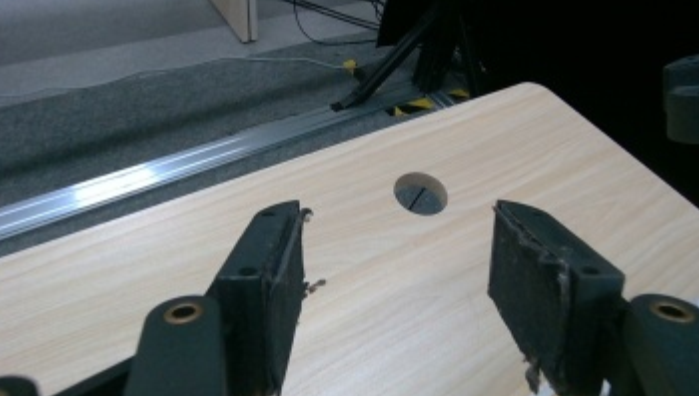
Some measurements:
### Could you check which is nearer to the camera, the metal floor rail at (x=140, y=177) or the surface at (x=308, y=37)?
The metal floor rail at (x=140, y=177).

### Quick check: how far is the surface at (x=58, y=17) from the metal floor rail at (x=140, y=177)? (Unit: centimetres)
Roughly 82.7 centimetres.

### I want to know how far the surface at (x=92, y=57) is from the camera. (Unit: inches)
Roughly 55.4 inches.

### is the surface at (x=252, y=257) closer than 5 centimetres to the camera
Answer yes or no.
No.

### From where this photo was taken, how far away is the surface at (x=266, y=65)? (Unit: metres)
Roughly 1.501 metres.

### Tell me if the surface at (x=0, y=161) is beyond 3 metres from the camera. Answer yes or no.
No.

